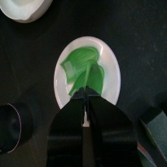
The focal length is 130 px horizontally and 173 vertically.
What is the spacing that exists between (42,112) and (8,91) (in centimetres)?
7.7

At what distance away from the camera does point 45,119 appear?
21.0 centimetres

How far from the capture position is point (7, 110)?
0.644 feet

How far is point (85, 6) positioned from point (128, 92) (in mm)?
125

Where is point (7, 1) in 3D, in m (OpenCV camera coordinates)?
(-0.141, -0.114, 0.224)

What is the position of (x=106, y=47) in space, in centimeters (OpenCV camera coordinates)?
(3.3, -4.0, 18.8)

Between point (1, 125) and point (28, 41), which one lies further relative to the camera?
point (28, 41)

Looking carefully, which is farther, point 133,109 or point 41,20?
point 41,20

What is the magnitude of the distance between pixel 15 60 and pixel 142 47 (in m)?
0.217

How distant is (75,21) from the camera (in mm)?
211

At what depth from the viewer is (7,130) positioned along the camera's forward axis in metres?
0.201

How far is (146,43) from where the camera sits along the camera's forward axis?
0.606 ft

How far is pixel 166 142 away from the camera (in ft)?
0.487

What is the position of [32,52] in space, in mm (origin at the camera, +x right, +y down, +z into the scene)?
(-92, -42, 225)

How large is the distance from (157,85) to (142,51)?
0.135ft

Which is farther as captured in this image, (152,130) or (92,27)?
(92,27)

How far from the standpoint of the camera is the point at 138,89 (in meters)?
0.183

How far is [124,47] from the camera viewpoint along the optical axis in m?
0.191

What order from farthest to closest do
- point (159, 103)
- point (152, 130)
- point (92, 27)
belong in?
point (92, 27) → point (159, 103) → point (152, 130)

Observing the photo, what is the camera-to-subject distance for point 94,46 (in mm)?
193

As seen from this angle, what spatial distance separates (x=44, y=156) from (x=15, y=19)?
0.580 ft

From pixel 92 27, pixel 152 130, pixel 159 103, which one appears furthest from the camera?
pixel 92 27

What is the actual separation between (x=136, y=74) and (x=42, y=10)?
16.1 cm
